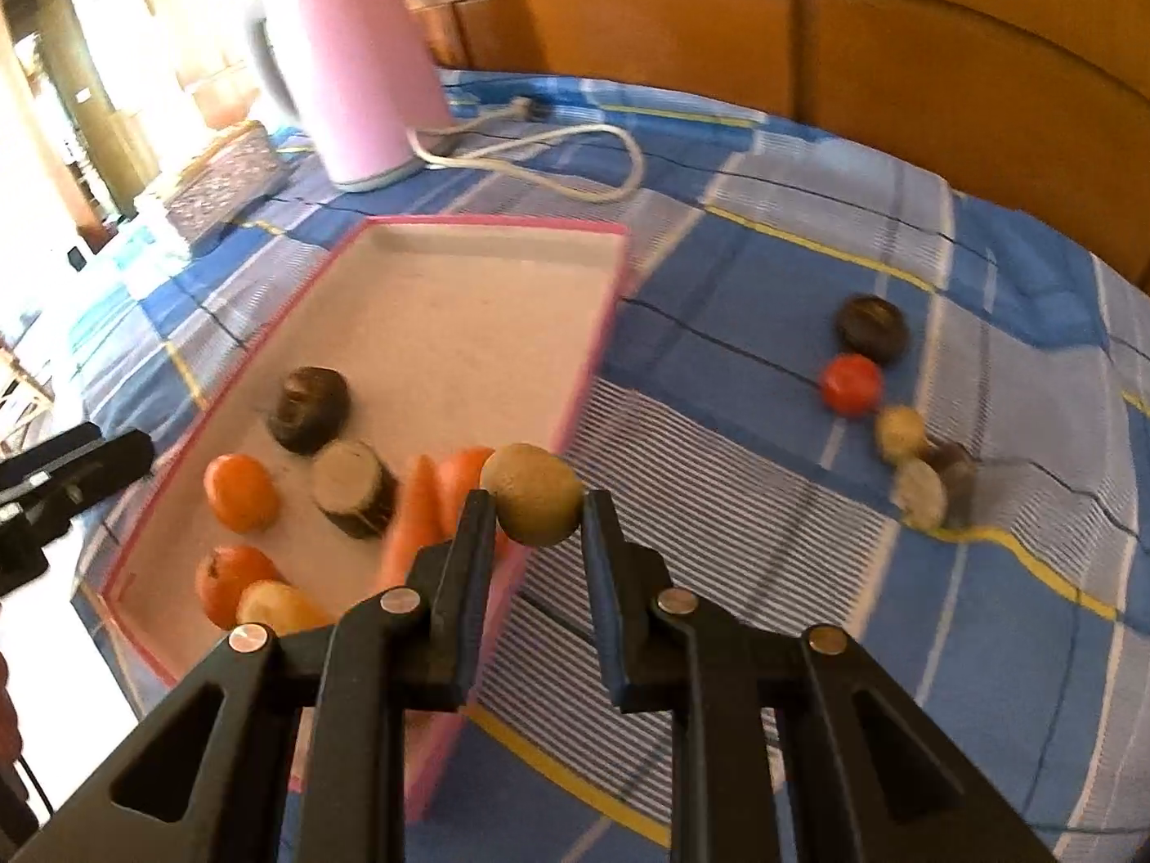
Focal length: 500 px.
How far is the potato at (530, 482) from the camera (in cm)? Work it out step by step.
Real span ≈ 2.7 cm
Edge pixels: (511, 444), (560, 542)
Span in the image = √((560 − 511)² + (542 − 444)²) = 110 px
Depth = focal length × real span ÷ span in the image = 500 × 2.7 ÷ 110 = 12.3 cm
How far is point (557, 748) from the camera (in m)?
0.14
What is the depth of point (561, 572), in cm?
18.3
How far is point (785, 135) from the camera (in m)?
0.37
